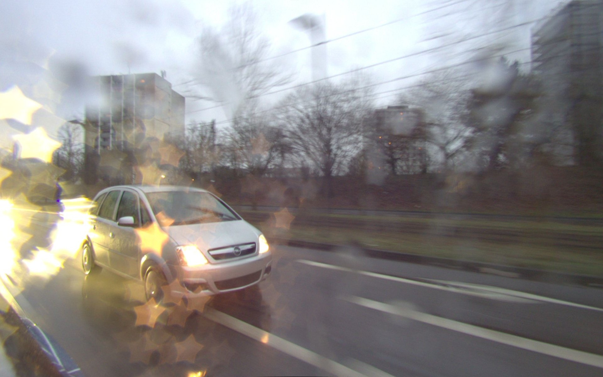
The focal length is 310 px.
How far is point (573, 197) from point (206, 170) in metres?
44.5

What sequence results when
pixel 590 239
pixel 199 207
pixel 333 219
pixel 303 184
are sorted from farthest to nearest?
pixel 303 184, pixel 333 219, pixel 590 239, pixel 199 207

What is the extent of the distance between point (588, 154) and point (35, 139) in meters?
50.5

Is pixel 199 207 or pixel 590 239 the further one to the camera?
pixel 590 239

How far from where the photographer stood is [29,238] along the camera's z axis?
10224 mm

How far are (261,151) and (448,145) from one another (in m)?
16.9

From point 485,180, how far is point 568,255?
87.8 ft

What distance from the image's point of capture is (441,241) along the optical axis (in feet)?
25.7

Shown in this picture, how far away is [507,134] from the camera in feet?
92.9

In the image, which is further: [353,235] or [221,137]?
[221,137]

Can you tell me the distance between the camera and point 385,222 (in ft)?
43.4

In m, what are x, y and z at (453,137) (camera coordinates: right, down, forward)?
(14.34, -4.41, 28.64)

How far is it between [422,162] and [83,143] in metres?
32.9

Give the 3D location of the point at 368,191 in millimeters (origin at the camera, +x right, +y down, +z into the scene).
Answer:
(7997, 443, 34735)

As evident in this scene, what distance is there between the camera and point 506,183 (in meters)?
28.1

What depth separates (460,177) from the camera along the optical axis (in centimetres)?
3151

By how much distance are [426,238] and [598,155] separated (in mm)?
28665

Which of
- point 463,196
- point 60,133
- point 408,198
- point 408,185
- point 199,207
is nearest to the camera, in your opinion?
point 199,207

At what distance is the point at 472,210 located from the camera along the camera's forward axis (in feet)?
76.9

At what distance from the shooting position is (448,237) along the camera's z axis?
830 cm

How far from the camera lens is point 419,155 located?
117 ft

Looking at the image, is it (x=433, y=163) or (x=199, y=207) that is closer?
(x=199, y=207)

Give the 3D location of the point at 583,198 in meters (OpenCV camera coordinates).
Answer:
(20.94, 0.79, 22.88)
